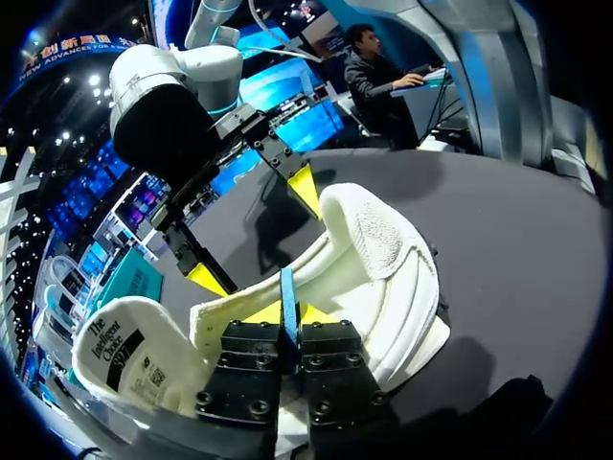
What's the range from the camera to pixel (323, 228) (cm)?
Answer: Depth: 28.3 centimeters.
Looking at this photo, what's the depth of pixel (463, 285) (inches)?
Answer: Close to 4.9 inches.
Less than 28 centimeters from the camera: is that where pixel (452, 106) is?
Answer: No.
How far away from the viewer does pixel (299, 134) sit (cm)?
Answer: I'd say 233.6 centimeters.
